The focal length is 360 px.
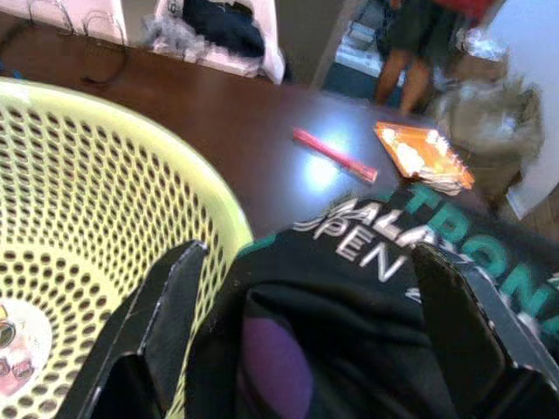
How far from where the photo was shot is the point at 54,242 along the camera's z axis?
286 mm

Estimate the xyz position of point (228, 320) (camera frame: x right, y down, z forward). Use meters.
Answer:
(-0.021, 0.044, 0.141)

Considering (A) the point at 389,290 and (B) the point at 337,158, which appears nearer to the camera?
(A) the point at 389,290

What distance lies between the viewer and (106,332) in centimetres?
7.1

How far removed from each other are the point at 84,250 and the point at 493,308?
0.963ft

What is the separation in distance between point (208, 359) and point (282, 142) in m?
0.38

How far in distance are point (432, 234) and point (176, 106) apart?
401 mm

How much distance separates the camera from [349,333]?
137 mm

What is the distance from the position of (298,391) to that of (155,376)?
64 millimetres

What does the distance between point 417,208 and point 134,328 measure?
6.08 inches

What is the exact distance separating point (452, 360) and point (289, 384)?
56 mm

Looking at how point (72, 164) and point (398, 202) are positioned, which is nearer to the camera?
point (398, 202)

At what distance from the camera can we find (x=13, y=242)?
278mm

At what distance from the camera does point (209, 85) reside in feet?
1.76

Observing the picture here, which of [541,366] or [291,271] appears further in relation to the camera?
[291,271]

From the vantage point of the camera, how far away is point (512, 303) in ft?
0.53

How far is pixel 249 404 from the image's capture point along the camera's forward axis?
0.404 feet

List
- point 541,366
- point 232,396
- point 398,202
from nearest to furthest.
point 541,366 → point 232,396 → point 398,202

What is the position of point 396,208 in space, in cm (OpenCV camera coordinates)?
(6.0, 0.0, 18.6)

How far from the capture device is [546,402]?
0.07 meters

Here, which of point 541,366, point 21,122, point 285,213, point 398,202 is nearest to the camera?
point 541,366

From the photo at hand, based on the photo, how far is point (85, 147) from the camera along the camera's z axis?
0.28 metres

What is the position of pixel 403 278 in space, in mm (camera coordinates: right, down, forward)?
(52, 30, 153)
